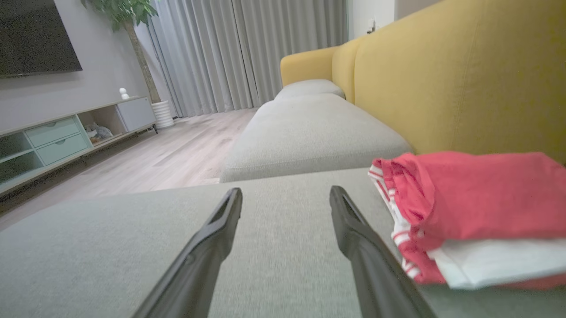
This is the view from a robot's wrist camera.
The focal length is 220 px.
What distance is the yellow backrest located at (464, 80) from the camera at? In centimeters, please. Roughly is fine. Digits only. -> 43
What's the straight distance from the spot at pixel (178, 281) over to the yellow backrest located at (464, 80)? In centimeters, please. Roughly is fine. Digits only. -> 59
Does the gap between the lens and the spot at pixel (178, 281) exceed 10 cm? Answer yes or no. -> no
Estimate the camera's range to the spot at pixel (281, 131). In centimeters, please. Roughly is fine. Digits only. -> 73
